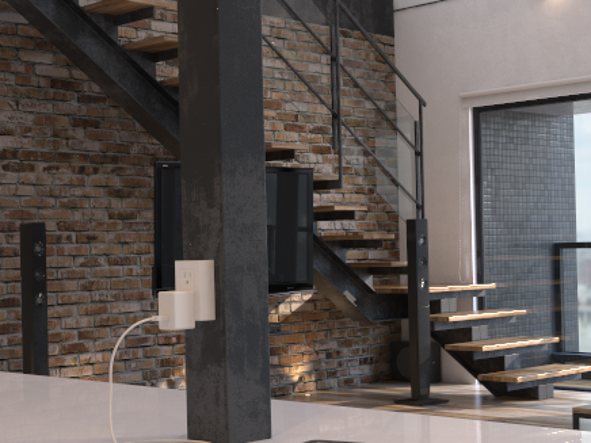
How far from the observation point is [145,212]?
7.62 meters

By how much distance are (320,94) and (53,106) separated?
5.28 ft

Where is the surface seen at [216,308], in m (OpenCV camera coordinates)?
(-0.13, 0.14, 1.91)

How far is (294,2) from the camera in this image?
286 inches

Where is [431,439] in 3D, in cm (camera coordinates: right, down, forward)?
(22, 35, 191)

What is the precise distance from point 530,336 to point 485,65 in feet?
6.52

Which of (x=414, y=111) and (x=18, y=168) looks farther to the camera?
(x=414, y=111)

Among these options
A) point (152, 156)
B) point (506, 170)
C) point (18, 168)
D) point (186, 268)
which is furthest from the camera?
point (506, 170)

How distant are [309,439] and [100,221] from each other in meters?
5.58

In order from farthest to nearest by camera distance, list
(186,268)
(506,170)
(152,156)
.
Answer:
(506,170), (152,156), (186,268)

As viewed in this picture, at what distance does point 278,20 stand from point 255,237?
17.5 ft

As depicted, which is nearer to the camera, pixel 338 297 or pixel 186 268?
pixel 186 268

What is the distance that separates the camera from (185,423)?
216 centimetres

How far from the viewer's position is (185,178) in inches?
77.3

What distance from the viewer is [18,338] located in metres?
6.94

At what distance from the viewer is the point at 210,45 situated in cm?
192

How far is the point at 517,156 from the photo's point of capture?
340 inches

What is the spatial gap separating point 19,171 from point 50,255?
0.53 m

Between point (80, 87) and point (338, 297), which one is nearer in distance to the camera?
point (80, 87)

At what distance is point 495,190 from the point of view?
8.77 meters

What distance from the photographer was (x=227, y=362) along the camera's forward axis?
190 centimetres

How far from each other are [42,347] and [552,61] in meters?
4.05

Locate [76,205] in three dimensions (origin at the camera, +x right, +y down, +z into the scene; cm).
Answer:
(-132, -10, 726)
